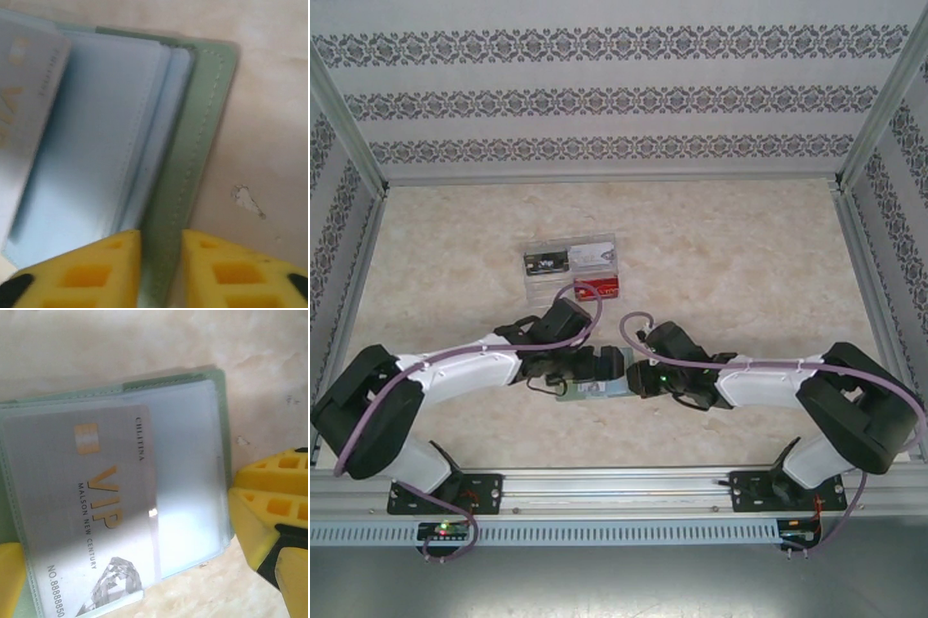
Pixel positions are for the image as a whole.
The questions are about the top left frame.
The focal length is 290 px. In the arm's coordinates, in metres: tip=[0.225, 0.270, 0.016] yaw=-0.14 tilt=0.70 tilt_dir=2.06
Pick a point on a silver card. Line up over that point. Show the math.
Silver card: at (1, 131)
Spot straight below the gripper: (169, 239)
Gap right in the picture ≈ -0.067 m
Gap up in the picture ≈ 0.039 m
Picture right, in the arm's axes = (cos(yaw), sin(yaw)) = (cos(-0.14), sin(-0.14)) = (0.990, -0.140)
Picture up, in the arm's axes = (-sin(yaw), cos(yaw)) = (0.140, 0.990)
Move = gap right × picture right + gap up × picture up = -0.067 × (0.990, -0.140) + 0.039 × (0.140, 0.990) = (-0.061, 0.048) m
Target = tip + move = (0.225, 0.270) + (-0.061, 0.048) = (0.164, 0.318) m
Length of the move = √((-0.061)² + 0.048²) = 0.078 m
Lined up to begin with (within 0.02 m)? 0.078 ≥ 0.02, so no
